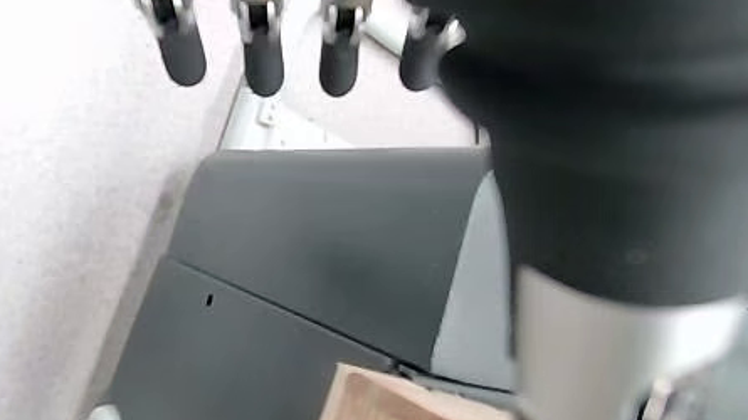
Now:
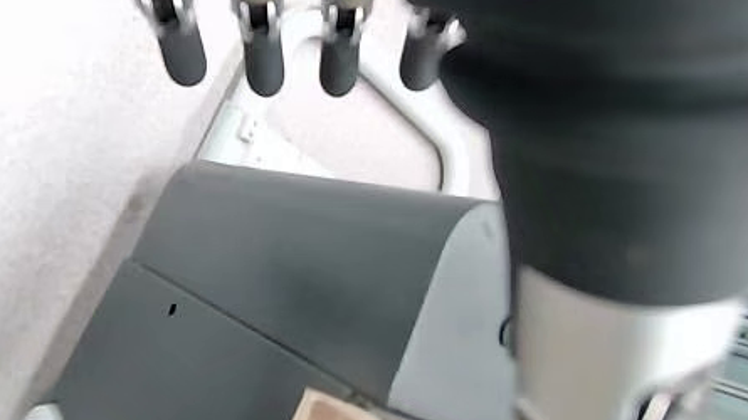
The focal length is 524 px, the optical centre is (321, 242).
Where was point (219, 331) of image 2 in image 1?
[256, 317]
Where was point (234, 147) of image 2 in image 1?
[256, 132]
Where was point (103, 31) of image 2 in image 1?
[111, 33]
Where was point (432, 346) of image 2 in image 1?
[473, 309]
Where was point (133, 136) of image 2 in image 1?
[154, 135]
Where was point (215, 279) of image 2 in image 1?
[247, 266]
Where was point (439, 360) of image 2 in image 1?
[482, 322]
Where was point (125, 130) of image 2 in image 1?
[145, 130]
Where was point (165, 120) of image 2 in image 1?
[184, 115]
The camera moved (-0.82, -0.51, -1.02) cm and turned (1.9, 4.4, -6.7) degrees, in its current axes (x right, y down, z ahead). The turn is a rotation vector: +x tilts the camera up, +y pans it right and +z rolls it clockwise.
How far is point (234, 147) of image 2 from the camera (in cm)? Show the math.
In image 1: (256, 132)
Lens distortion: small
Without the rotation = (256, 132) rotated by (-1.9, -4.4, 6.7) degrees = (228, 140)
Disparity in y = 140 - 147 = -7 px, too small to triangulate
Estimated depth ≈ 60.8 cm
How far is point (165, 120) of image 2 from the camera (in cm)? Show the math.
In image 1: (184, 115)
Lens distortion: small
Without the rotation = (184, 115) rotated by (-1.9, -4.4, 6.7) degrees = (157, 113)
Disparity in x = 157 - 165 = -8 px, too small to triangulate
Estimated depth ≈ 59.3 cm
